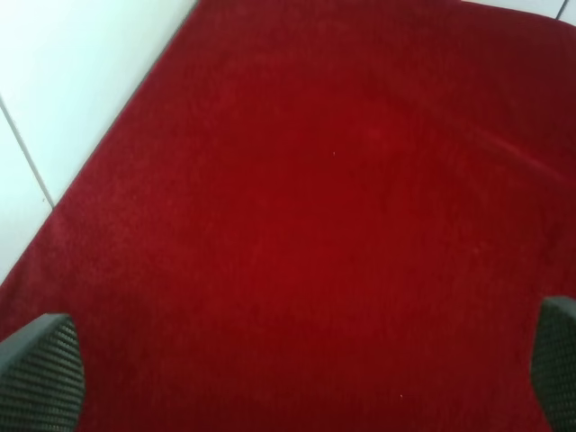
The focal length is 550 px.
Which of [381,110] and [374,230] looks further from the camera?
[381,110]

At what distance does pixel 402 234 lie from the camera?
0.430 metres

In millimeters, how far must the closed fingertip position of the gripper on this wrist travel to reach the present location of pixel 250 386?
253

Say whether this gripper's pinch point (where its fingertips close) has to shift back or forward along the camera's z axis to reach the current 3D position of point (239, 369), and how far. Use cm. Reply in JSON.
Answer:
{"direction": "forward", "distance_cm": 24.2}

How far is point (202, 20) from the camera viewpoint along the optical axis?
553 mm

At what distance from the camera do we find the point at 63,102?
41.3cm

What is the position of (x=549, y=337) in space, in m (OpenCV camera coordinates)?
(0.053, 0.025, 0.113)

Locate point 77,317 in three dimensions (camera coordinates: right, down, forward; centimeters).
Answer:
(-14.4, 6.8, 37.4)

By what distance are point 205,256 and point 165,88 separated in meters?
0.178

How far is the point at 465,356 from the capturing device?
1.243 feet

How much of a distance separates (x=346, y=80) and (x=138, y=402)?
0.335 meters

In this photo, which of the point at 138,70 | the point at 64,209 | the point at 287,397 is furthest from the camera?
the point at 138,70

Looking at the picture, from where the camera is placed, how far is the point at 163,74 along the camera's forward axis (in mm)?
507

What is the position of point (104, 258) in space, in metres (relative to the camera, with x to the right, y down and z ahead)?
(-0.134, 0.030, 0.399)

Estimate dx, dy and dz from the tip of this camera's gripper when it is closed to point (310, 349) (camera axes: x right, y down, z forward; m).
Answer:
(0.010, 0.062, 0.253)

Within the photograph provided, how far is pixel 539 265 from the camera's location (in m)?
0.424

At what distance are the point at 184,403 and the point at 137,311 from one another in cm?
7.2

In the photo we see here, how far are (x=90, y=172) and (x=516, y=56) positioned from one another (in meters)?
0.422

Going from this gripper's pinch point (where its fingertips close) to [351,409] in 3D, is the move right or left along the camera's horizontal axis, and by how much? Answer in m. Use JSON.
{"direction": "right", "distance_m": 0.035}

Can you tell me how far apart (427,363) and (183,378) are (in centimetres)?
16.4

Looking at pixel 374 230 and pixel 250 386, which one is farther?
pixel 374 230

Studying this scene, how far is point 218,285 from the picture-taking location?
39.4 cm

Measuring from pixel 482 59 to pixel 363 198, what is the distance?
0.720 feet

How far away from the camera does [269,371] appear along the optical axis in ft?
1.192

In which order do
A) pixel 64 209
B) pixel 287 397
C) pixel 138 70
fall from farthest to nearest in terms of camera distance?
pixel 138 70 > pixel 64 209 > pixel 287 397

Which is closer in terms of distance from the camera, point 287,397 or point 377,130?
point 287,397

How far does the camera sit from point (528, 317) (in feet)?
1.310
